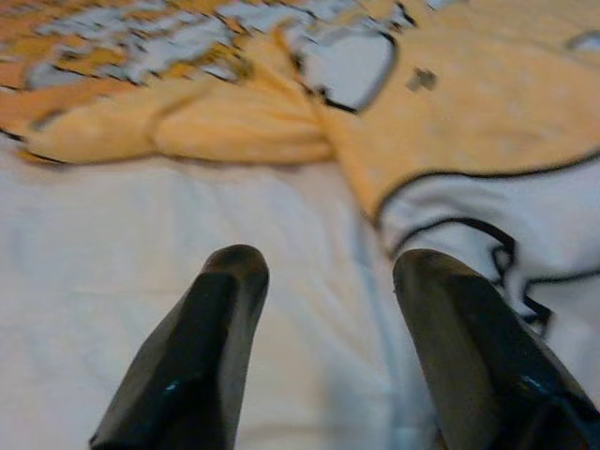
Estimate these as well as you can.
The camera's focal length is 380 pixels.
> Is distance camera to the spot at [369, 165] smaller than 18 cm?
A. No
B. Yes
A
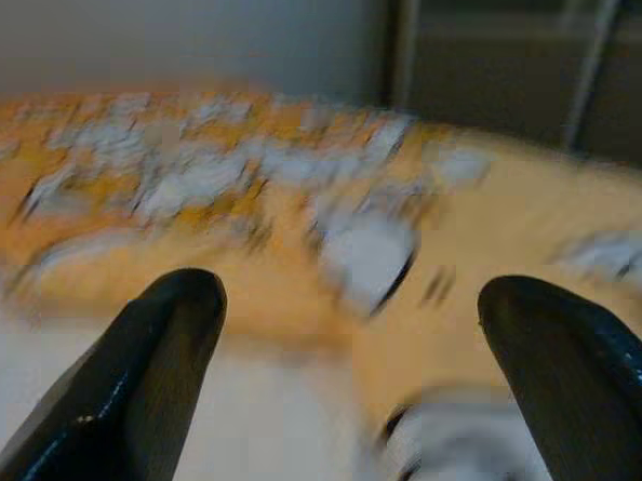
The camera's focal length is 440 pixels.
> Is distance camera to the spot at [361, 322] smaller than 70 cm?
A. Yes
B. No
A
